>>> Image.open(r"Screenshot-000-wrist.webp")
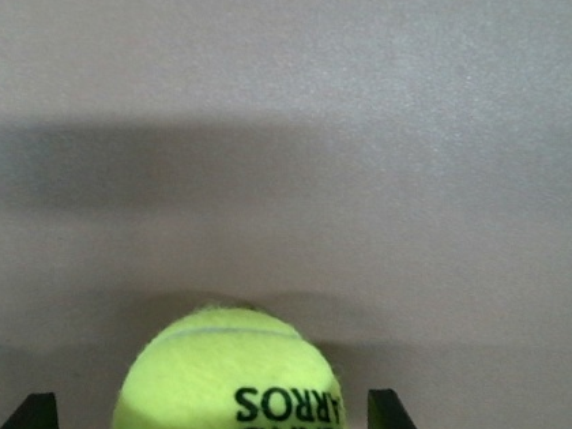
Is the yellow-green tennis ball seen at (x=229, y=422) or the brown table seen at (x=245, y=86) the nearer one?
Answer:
Of the yellow-green tennis ball seen at (x=229, y=422) and the brown table seen at (x=245, y=86), the camera is closer to the yellow-green tennis ball.
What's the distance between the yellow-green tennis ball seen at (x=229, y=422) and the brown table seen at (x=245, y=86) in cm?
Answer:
The vector from the yellow-green tennis ball seen at (x=229, y=422) to the brown table seen at (x=245, y=86) has a length of 9.8 cm.
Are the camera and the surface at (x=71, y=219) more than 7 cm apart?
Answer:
yes
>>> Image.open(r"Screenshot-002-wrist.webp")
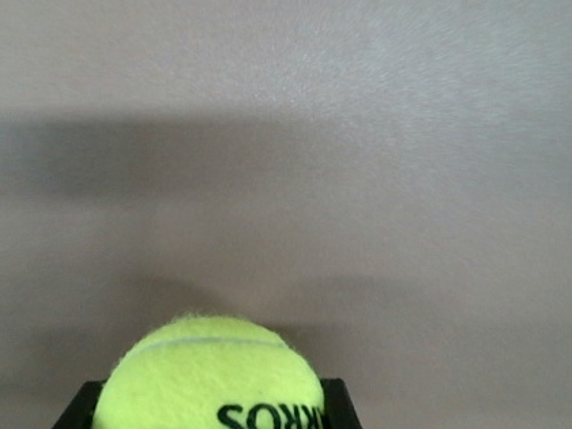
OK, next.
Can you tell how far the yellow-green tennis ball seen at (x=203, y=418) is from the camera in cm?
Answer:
The yellow-green tennis ball seen at (x=203, y=418) appears at a camera distance of 11.3 cm.
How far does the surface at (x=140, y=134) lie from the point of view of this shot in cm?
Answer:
From the lens, the surface at (x=140, y=134) is about 18.3 cm away.
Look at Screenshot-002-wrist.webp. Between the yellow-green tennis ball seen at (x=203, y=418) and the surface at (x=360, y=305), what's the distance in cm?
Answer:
Straight-line distance, the yellow-green tennis ball seen at (x=203, y=418) to the surface at (x=360, y=305): 9.6 cm.
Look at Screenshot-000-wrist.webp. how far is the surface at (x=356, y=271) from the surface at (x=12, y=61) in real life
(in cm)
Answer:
From the surface at (x=12, y=61) to the surface at (x=356, y=271) it is 12.9 cm.
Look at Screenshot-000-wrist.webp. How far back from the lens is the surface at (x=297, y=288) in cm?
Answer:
The surface at (x=297, y=288) appears at a camera distance of 17.6 cm.
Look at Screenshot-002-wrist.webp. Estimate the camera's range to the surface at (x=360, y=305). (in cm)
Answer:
The surface at (x=360, y=305) appears at a camera distance of 19.8 cm.
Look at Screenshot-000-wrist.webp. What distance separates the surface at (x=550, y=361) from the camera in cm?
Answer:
In camera coordinates, the surface at (x=550, y=361) has a depth of 18.4 cm.
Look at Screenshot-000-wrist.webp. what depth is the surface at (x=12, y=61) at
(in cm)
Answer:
The distance from the camera to the surface at (x=12, y=61) comes out to 16.0 cm.
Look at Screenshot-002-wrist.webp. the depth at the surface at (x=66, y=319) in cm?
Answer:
The surface at (x=66, y=319) sits 19.4 cm from the camera.
